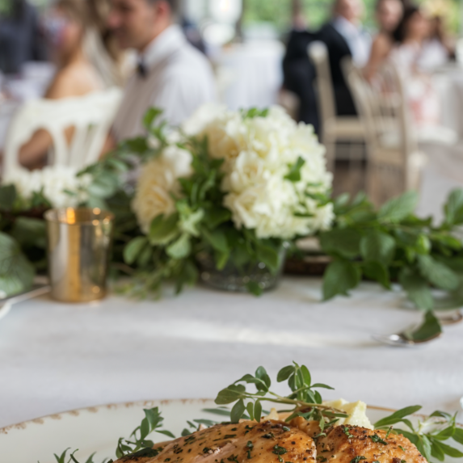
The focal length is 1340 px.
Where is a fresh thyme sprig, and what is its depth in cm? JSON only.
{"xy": [264, 394], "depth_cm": 62.6}
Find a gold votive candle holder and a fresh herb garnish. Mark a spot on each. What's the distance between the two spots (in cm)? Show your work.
Gold votive candle holder: pixel (77, 253), depth ≈ 91.0 cm
Fresh herb garnish: pixel (431, 438), depth ≈ 62.6 cm
Offset in the image plane ≈ 23.0 cm
Depth offset = 91.0 - 62.6 = 28.4 cm
Straight-line distance = sqrt(offset in the image plane^2 + depth offset^2) = sqrt(23.0^2 + 28.4^2) = 36.5 cm
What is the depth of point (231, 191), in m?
0.900
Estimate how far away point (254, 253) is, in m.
0.922
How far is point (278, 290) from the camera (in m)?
0.969
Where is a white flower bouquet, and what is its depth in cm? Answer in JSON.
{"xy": [229, 195], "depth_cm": 89.9}
